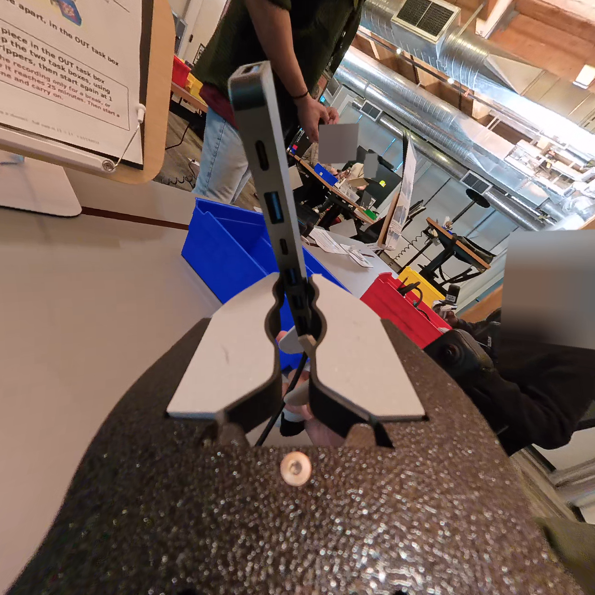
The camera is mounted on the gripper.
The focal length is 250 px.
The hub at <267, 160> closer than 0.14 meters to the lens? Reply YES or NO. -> YES
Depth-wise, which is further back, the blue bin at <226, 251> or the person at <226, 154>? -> It's the person.
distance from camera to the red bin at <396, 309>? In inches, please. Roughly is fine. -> 29 inches from the camera.
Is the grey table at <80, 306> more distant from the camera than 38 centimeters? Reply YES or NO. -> NO
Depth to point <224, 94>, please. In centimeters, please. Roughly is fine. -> It's 76 centimeters away.
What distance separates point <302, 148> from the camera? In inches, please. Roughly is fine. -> The depth is 138 inches.
